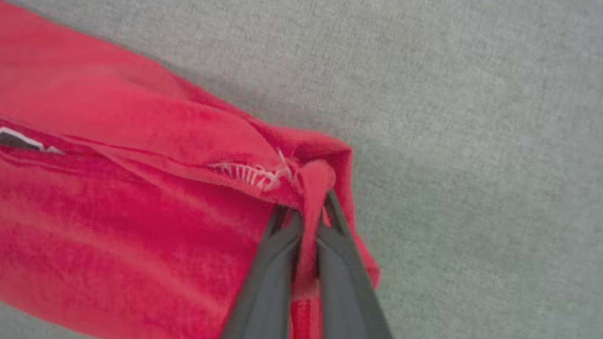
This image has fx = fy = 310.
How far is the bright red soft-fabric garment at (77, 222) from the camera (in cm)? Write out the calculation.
Actual size ≈ 14.2 cm
Edges: (40, 316), (143, 57)
Size in pixels = √((143 - 40)² + (316 - 57)²) = 279 px
Depth = focal length × actual size / size in pixels = 310 × 14.2 / 279 = 15.8 cm
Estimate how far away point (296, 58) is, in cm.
16.6
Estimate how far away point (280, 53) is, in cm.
16.6
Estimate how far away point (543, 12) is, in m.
0.168
